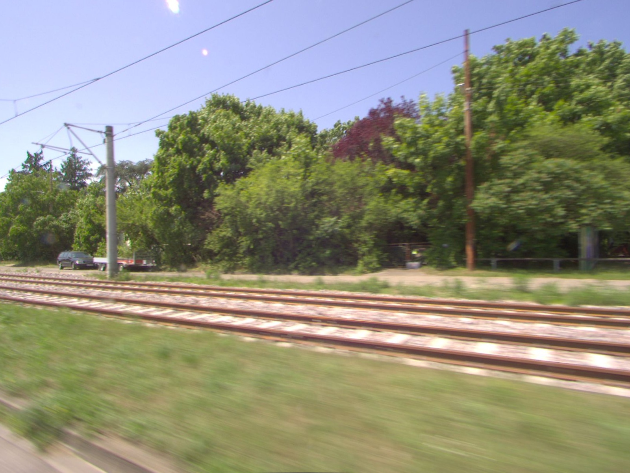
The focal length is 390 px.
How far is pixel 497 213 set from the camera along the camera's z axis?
16064 millimetres

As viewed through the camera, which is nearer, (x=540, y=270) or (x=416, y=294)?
(x=416, y=294)

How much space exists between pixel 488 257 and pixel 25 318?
59.8ft

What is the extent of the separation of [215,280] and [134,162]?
168ft

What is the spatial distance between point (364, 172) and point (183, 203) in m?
14.4

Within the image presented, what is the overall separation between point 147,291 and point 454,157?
17.2 m

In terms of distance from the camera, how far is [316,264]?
1980 cm

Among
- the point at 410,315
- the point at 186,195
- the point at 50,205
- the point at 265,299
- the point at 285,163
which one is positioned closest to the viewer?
the point at 410,315

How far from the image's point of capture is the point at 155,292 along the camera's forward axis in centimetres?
1261

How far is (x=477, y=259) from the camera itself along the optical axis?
17.4 m

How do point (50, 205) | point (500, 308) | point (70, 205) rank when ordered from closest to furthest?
point (500, 308) → point (50, 205) → point (70, 205)

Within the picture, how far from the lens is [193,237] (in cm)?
2528

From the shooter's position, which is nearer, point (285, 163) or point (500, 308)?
point (500, 308)

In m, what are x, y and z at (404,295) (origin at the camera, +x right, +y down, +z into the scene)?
(2.46, 1.57, 10.76)

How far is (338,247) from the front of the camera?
67.5 feet

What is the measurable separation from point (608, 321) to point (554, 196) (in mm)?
10248

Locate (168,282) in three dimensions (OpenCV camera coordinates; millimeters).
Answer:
(-6086, 1845, 15814)

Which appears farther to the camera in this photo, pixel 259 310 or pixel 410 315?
pixel 259 310

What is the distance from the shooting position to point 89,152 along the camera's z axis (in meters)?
18.0

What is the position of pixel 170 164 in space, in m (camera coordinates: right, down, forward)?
(-9.62, -4.56, 25.47)

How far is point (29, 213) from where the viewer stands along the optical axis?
4166 centimetres

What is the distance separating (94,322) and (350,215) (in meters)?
15.6

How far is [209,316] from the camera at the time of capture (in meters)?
8.54
